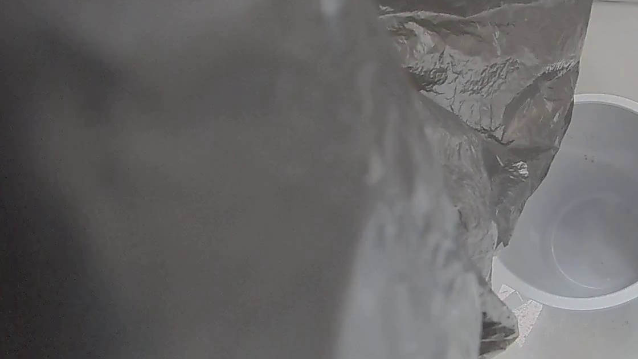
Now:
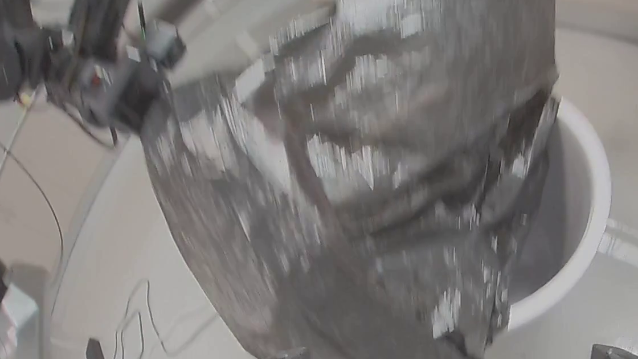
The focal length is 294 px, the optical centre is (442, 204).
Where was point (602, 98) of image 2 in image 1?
out of view
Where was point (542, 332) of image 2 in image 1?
out of view
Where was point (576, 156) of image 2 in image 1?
out of view
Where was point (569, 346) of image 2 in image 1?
out of view
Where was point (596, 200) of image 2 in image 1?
out of view
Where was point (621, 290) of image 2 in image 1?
out of view
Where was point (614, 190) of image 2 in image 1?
out of view
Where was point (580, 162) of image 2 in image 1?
out of view
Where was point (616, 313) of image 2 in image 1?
out of view
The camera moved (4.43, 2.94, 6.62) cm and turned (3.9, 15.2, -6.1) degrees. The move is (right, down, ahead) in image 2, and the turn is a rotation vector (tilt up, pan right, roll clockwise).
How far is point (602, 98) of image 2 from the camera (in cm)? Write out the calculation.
Match in image 1: out of view, so can't triangulate
Depth by eye ≈ 51.9 cm
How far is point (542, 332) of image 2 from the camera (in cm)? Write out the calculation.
Match in image 1: out of view, so can't triangulate
Depth by eye ≈ 38.6 cm
